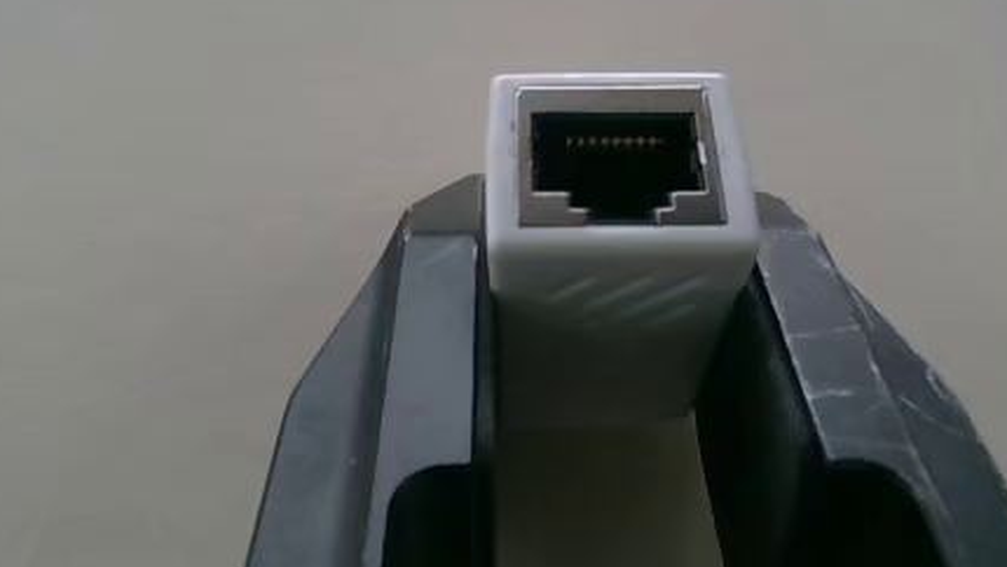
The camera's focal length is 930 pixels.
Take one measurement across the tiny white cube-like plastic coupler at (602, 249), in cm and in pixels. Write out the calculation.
True size ≈ 2.0 cm
Endpoints: (488, 249), (757, 249)
Size in the image = 757 - 488 = 269 px
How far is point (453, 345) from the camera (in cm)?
6.6
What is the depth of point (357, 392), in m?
0.064
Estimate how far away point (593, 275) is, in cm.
7.1
